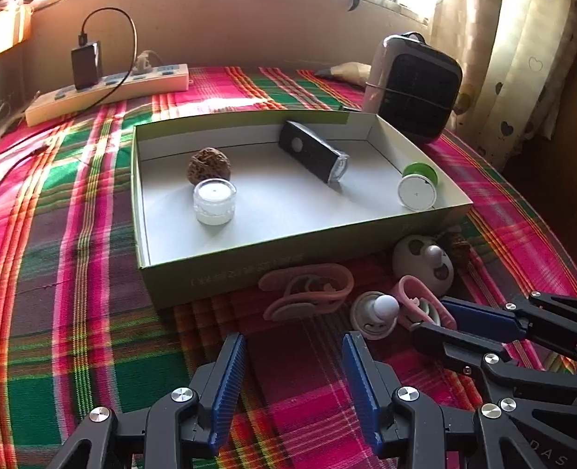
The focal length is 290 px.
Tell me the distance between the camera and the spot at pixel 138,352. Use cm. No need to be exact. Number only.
12
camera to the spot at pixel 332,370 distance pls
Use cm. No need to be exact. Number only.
13
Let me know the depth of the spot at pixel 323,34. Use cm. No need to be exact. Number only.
52
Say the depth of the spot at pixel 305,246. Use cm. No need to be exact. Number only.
15
